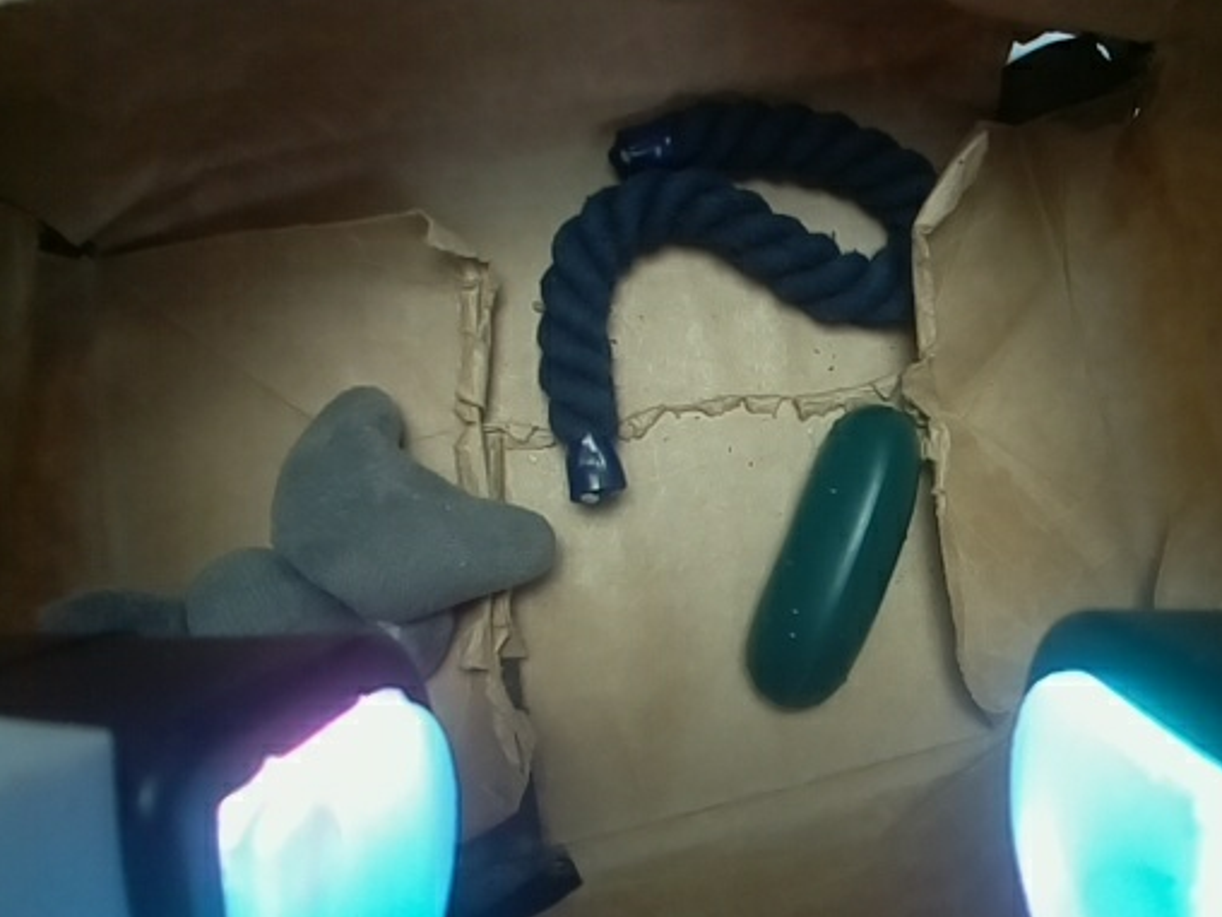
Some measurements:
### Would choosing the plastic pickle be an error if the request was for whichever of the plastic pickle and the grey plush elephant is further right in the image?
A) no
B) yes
A)

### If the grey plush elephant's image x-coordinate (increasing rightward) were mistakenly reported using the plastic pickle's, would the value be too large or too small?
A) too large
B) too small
A)

